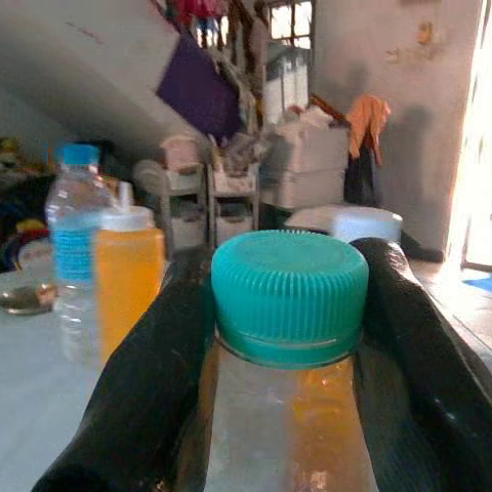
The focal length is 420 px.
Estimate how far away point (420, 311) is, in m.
0.07
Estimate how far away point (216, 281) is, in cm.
7.5
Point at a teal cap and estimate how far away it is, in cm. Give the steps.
Position in the image: (290, 295)
Endpoints: (215, 299), (364, 299)
Size in pixels = 364 - 215 = 149 px
Actual size ≈ 2.6 cm
Distance from the camera = focal length * actual size / size in pixels = 420 * 2.6 / 149 = 7.3 cm
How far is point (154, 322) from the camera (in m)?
0.07
